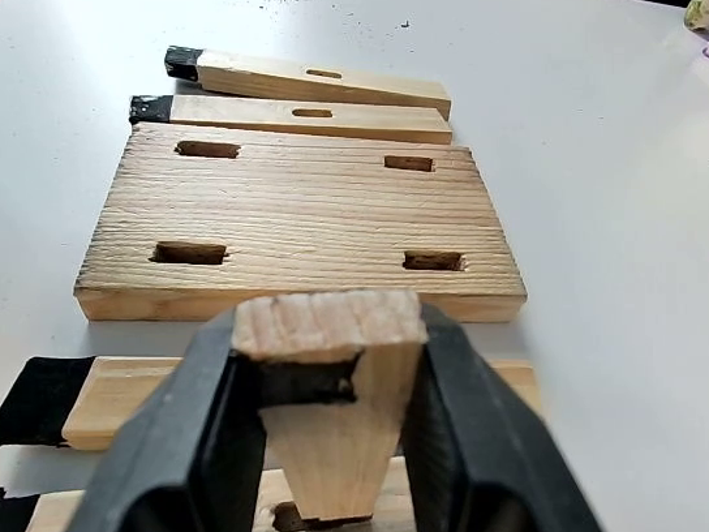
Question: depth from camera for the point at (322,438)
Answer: Approximately 80mm.

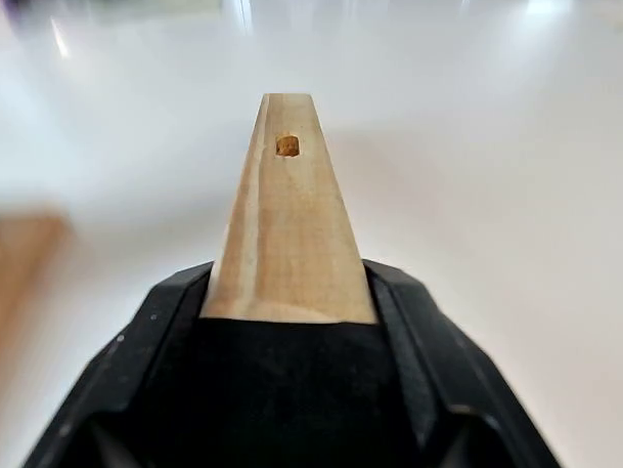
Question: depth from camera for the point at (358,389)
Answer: Approximately 62mm.

